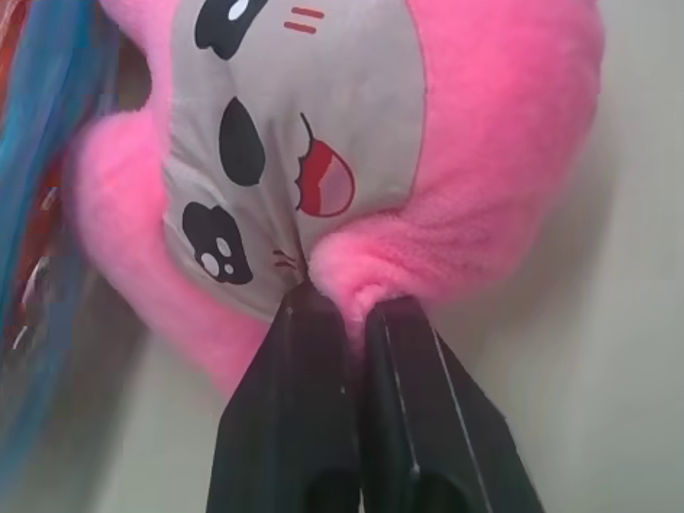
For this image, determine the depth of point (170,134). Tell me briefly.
Depth: 9.3 cm.

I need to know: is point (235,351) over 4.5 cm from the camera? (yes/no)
yes

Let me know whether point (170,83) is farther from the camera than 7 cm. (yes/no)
yes

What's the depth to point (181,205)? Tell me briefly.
Maybe 9.6 cm.

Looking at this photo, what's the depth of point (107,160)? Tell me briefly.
It's about 10.4 cm away.

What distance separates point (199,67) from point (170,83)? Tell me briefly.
0.8 cm or so.

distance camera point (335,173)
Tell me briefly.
About 8.3 cm from the camera.

